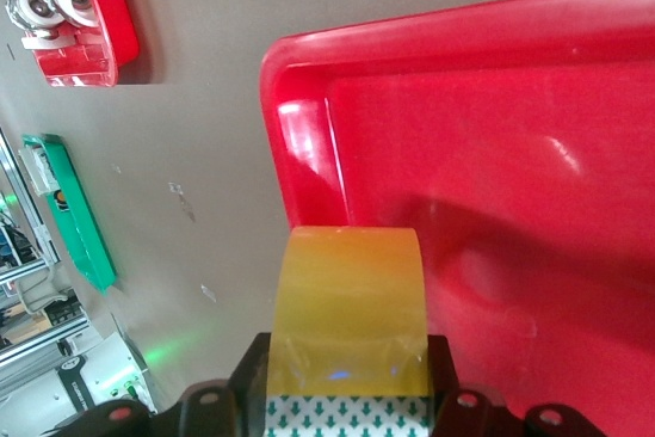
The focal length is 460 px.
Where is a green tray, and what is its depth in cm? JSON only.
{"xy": [80, 231], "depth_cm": 85.1}
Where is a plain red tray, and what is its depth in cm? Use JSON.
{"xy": [566, 139], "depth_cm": 16.7}
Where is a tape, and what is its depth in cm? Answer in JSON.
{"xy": [348, 375], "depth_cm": 15.7}
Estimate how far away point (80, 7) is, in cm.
39.0
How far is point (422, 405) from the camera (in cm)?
15.4
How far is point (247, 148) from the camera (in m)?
0.345
